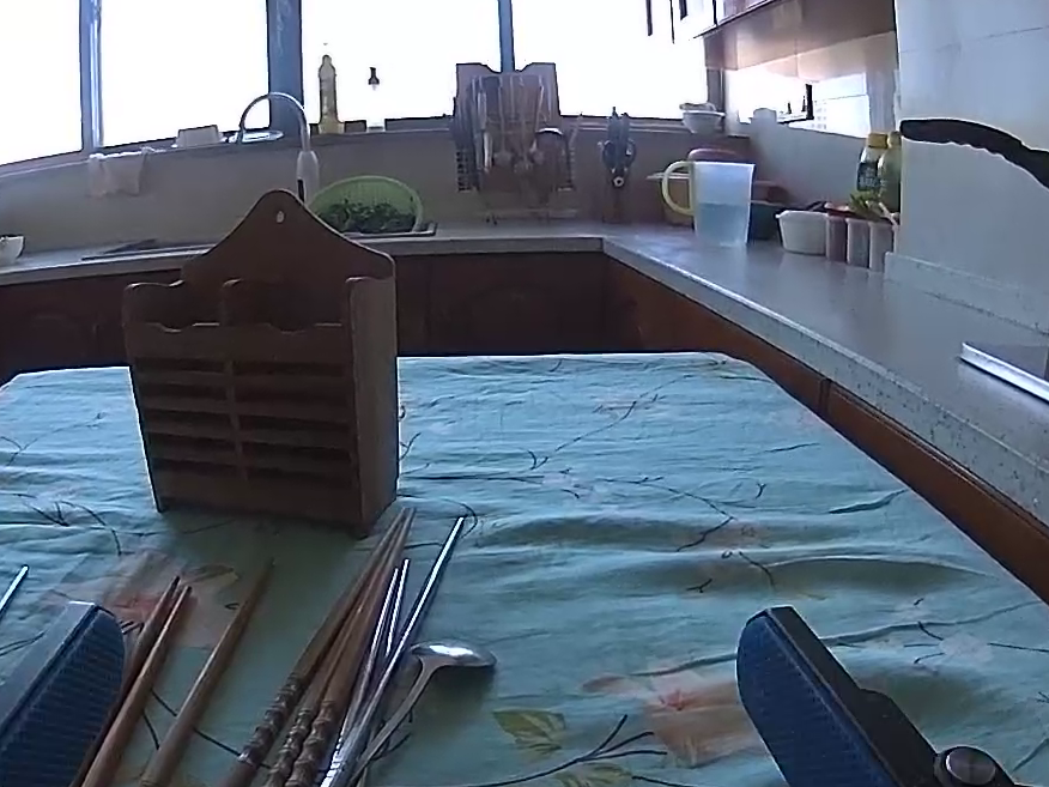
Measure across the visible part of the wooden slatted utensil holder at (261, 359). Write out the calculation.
True span: about 16.6 cm
Opposite edges: (258, 202), (262, 513)
Span in pixels = sqrt((262 - 258)^2 + (513 - 202)^2) = 311 px
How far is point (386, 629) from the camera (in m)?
0.274
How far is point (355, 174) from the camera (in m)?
1.837
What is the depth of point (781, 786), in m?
0.176
